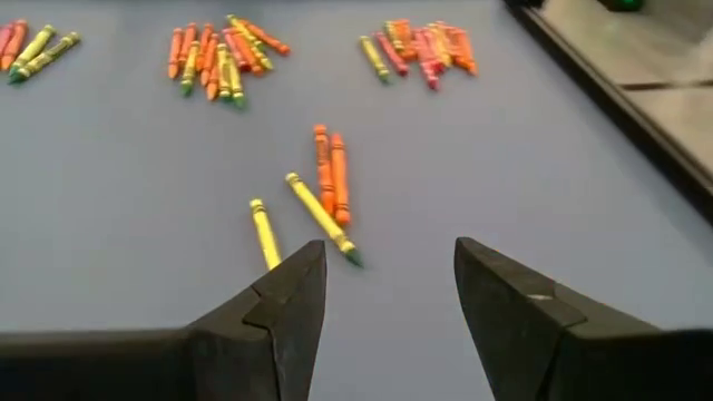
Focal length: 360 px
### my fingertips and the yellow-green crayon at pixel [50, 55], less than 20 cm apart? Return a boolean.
False

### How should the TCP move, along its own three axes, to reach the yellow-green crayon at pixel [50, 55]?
30.2 cm to the left, 6.5 cm up, 27.5 cm forward

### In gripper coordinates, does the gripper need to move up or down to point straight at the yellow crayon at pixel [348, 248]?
Down

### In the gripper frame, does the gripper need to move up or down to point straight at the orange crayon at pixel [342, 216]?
Down

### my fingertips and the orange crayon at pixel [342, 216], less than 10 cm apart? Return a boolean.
False

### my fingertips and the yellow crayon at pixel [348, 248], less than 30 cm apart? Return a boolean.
True

